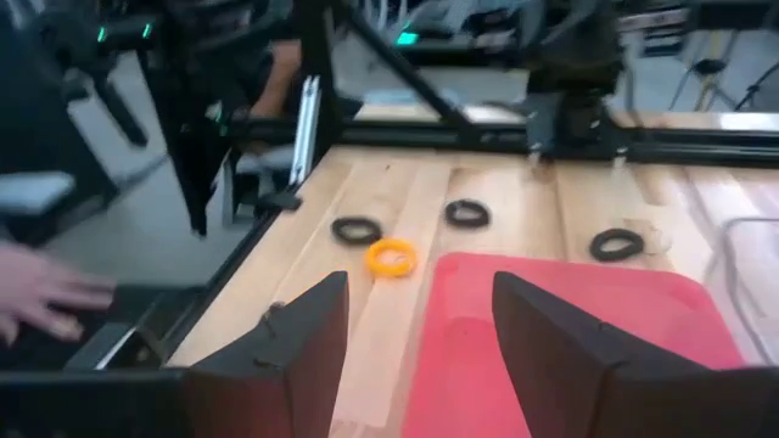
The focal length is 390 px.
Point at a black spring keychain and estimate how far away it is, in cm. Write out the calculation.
Pixel: (469, 207)
Edges: (444, 214), (489, 214)
Span in the image = 489 − 444 = 45 px
Actual span ≈ 5.1 cm
Depth = focal length × actual span ÷ span in the image = 390 × 5.1 ÷ 45 = 44.2 cm
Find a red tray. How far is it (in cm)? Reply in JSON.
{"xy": [655, 304], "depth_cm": 29.0}
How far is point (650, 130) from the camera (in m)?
0.555
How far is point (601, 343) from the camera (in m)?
0.065
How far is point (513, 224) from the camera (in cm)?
44.0
